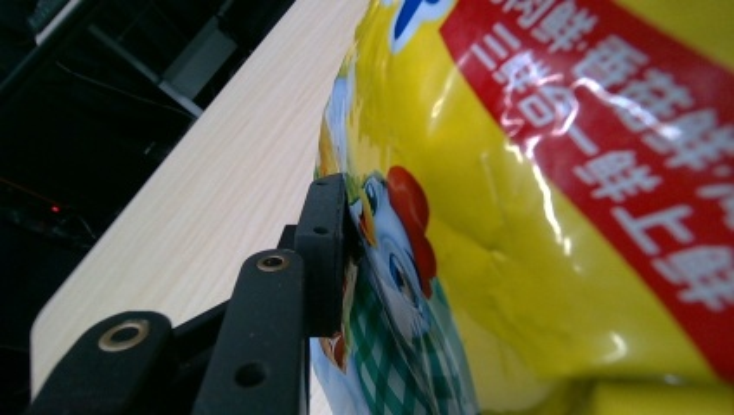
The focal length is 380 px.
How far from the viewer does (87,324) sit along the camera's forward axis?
37.6 centimetres

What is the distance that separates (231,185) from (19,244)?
133.4 cm

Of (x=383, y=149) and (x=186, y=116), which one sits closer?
(x=383, y=149)

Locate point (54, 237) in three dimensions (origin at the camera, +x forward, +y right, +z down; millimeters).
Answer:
(1496, -1254, 120)

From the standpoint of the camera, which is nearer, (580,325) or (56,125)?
(580,325)

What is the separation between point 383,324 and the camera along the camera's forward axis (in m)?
0.087

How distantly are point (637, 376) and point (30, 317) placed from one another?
1.640 m

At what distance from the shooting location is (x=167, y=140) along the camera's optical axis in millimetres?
1871

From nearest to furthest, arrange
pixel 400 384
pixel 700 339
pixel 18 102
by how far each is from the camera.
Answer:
pixel 700 339 < pixel 400 384 < pixel 18 102

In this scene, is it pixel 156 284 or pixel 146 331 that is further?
pixel 156 284

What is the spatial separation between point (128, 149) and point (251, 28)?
758 millimetres

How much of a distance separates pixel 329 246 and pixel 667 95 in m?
0.059

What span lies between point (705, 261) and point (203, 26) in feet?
6.511

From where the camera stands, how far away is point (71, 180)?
1.555 meters

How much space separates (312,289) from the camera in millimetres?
80

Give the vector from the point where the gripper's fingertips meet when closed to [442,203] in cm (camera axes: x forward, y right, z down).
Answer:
(-5.4, 0.2, -0.3)

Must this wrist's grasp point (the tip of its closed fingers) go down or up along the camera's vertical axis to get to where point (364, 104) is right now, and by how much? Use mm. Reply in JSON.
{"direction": "up", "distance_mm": 24}

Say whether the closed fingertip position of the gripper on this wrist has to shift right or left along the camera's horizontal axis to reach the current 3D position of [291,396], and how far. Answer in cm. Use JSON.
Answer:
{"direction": "left", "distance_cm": 1.9}

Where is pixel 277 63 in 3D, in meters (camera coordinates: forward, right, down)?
(0.438, -0.104, -0.169)

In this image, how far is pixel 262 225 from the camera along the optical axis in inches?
12.02

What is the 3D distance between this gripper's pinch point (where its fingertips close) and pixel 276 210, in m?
0.211

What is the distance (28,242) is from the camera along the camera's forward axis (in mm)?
1240

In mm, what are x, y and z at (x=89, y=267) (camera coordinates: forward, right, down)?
(437, -326, 70)

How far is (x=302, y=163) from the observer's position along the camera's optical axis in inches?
12.52

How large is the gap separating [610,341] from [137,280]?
1.362 ft

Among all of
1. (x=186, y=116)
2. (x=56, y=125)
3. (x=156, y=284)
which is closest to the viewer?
(x=156, y=284)

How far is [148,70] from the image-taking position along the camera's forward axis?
140.2cm
